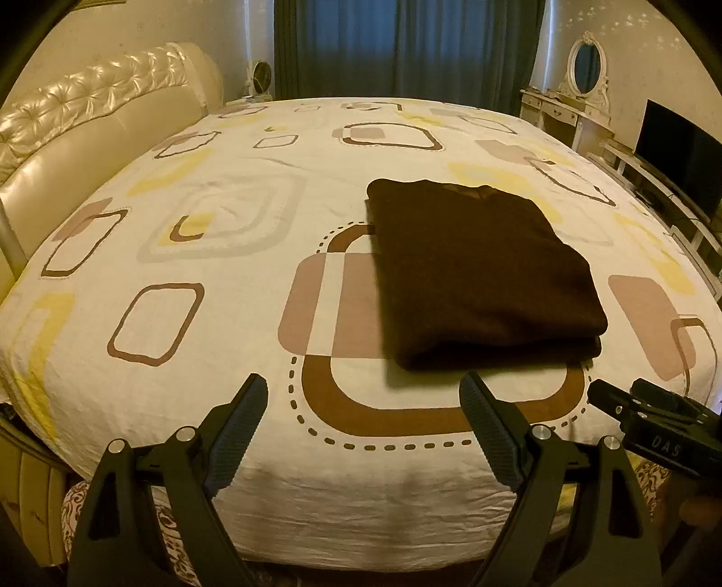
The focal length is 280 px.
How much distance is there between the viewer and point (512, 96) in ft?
6.55

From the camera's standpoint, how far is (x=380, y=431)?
0.15m

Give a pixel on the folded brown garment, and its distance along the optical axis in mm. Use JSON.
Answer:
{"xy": [483, 276], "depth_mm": 194}

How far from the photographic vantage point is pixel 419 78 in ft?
6.61

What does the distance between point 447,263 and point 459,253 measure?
0.02 meters

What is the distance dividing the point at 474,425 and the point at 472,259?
0.15 metres

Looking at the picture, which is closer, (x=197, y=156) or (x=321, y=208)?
(x=321, y=208)

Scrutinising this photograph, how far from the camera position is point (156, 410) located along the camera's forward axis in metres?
0.15

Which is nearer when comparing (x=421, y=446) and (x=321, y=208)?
(x=421, y=446)

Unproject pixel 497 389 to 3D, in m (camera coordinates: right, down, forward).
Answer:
(0.095, 0.061, 0.173)

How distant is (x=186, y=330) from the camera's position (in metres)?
0.20

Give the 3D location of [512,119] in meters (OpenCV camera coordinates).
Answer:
(0.794, -0.977, 1.073)

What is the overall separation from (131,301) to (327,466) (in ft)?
0.89

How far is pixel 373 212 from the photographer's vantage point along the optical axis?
284 millimetres

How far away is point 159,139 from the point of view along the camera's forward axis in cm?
76.5

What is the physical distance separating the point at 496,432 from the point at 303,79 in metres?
3.03

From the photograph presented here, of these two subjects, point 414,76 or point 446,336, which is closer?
point 446,336

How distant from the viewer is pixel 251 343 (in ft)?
0.65
